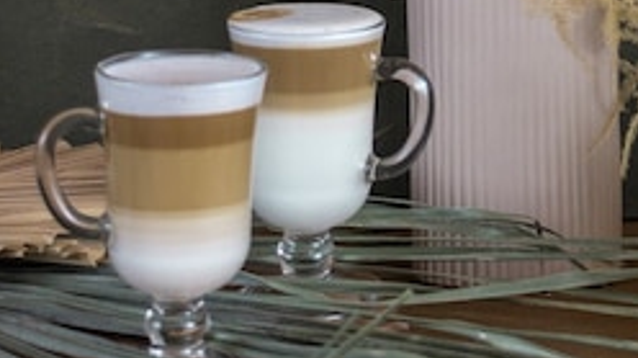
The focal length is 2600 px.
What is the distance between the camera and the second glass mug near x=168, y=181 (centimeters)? 121.9
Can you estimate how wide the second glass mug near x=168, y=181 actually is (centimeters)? 10.0
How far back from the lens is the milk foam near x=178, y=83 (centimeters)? 122.3
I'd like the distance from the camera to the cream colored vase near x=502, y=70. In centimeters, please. 146.2
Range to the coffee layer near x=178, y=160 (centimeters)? 121.8
